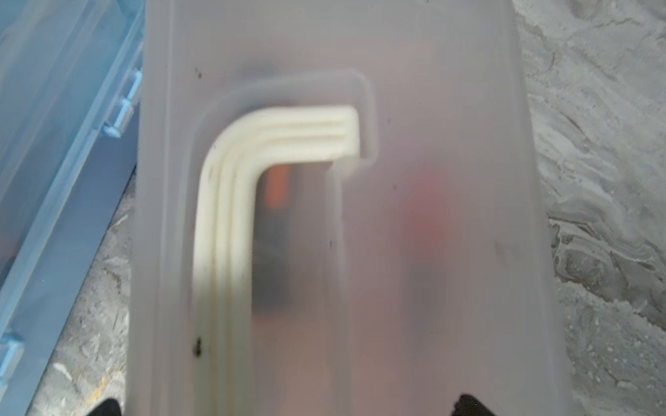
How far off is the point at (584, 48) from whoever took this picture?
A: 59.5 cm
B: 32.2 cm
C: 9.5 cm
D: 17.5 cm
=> B
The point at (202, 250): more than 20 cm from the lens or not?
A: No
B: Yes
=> A
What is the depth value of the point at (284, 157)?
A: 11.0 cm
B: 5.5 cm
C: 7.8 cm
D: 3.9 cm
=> A
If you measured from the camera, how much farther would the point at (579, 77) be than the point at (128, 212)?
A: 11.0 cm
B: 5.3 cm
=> A
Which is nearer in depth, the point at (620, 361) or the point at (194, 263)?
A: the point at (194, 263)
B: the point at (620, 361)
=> A
